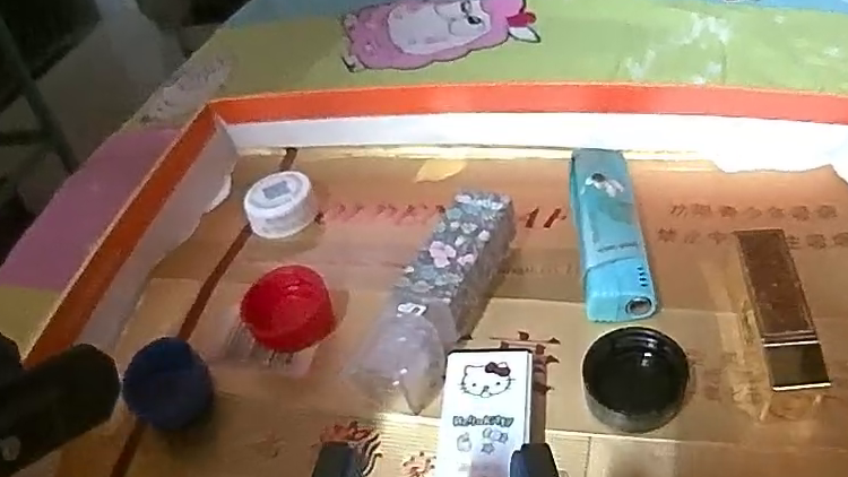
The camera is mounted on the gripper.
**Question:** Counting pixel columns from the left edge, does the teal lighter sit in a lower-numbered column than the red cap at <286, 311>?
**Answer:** no

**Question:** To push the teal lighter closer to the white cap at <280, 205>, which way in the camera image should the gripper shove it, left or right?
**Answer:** left

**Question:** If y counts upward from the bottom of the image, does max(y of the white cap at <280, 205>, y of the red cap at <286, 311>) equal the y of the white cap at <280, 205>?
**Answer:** yes

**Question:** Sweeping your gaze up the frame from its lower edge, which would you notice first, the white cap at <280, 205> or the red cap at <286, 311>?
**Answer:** the red cap

